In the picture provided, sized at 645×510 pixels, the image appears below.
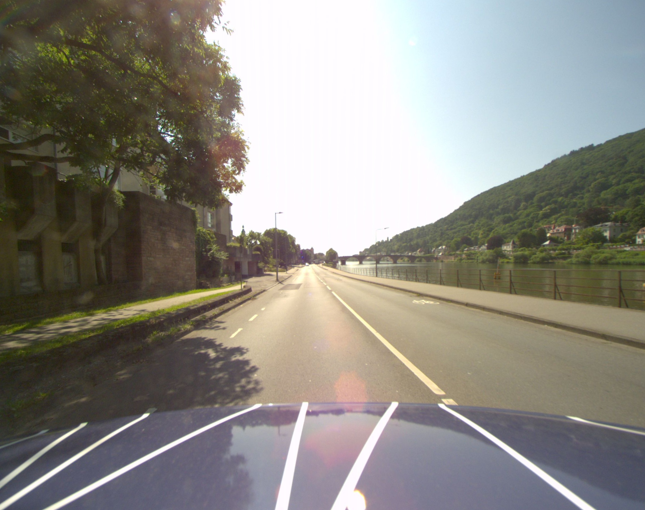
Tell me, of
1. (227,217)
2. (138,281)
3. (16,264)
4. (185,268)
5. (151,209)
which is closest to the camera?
(16,264)

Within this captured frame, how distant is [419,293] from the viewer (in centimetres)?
1492

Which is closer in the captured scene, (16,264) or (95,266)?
(16,264)

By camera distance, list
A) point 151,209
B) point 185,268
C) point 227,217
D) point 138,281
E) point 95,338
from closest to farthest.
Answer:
point 95,338, point 138,281, point 151,209, point 185,268, point 227,217

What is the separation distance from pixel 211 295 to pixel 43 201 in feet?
25.6

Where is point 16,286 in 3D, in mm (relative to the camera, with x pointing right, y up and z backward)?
(-9135, -939, -7254)

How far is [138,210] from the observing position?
11.9m

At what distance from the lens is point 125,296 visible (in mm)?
10614

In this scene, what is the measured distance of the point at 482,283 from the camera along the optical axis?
13.7 m

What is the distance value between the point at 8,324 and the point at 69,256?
380 centimetres

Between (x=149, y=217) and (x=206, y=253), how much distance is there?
9236mm

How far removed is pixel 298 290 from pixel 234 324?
34.9ft

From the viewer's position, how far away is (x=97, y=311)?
8.83 meters

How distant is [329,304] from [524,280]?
7.88 metres

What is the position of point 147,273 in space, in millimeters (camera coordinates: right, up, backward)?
(-8490, -888, -12225)

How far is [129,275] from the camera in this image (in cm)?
1175

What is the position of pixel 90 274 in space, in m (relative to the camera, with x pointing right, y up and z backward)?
(-9.29, -0.79, -9.95)

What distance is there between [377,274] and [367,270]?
9.54ft

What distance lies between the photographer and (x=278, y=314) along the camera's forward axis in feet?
31.3

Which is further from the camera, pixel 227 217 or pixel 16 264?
pixel 227 217

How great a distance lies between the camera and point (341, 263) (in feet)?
234

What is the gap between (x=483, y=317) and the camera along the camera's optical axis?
29.2 feet

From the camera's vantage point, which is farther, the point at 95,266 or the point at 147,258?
the point at 147,258
